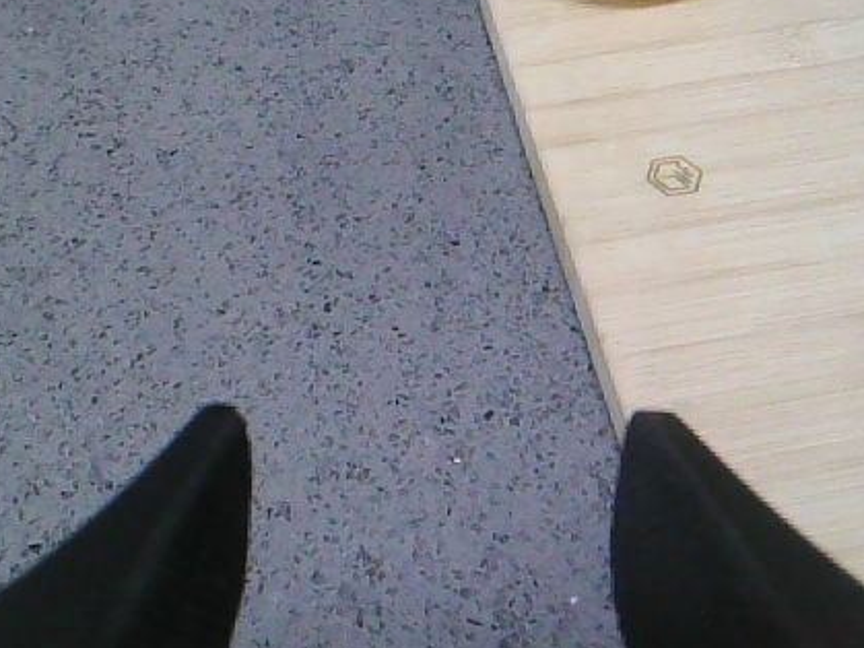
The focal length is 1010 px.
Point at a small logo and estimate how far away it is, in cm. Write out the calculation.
Location: (673, 174)
Edges: (648, 175), (702, 175)
Apparent size = 702 - 648 = 54 px
Actual size ~ 1.7 cm
Depth = focal length * actual size / apparent size = 1010 * 1.7 / 54 = 31.8 cm
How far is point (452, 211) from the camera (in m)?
0.34
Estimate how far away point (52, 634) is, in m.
0.07
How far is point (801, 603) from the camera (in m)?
0.08
